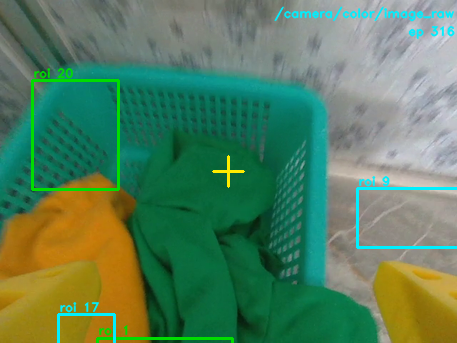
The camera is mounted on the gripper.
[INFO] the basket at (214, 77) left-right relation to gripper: Left.
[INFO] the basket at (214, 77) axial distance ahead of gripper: 20 cm.
